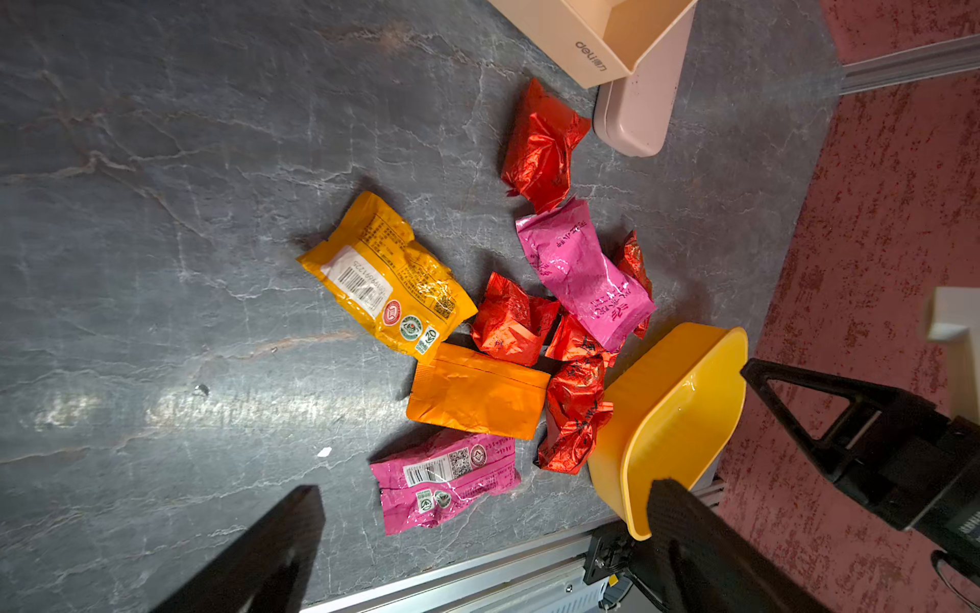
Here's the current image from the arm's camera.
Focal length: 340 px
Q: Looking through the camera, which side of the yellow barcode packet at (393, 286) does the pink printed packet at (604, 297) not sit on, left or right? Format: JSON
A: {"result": "left"}
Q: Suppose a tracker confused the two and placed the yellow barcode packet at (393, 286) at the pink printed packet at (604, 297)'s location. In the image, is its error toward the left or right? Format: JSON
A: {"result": "right"}
